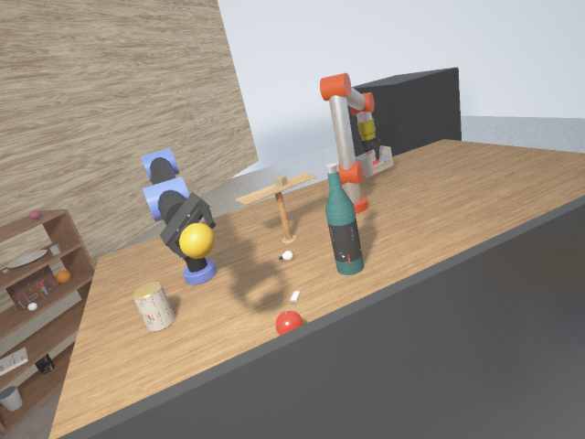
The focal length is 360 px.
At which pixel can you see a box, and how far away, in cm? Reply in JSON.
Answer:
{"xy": [376, 164], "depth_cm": 162.5}

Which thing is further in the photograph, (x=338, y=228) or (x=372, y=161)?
(x=372, y=161)

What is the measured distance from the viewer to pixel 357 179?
1.308 metres

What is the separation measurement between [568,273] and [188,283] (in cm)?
95.0

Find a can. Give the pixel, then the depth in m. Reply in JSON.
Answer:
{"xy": [154, 306], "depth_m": 0.909}

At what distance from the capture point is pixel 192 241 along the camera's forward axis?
0.584m

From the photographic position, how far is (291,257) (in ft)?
3.686

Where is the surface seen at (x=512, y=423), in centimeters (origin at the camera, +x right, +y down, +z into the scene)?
(41.6, 38.7, 68.3)

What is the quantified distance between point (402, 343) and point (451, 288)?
0.104 m

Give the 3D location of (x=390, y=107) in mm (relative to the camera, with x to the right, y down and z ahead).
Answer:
(560, -638, 2058)

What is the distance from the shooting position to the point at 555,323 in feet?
2.112

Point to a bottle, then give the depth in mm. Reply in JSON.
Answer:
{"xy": [343, 226], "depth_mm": 926}

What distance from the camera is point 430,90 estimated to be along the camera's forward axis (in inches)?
81.03

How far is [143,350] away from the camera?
87.6 cm

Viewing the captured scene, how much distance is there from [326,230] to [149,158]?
0.623 metres

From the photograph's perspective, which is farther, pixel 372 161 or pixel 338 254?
pixel 372 161

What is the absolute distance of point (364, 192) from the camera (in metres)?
1.548

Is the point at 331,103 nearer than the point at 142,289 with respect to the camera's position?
No

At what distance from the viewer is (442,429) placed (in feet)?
1.975

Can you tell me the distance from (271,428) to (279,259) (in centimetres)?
68.3
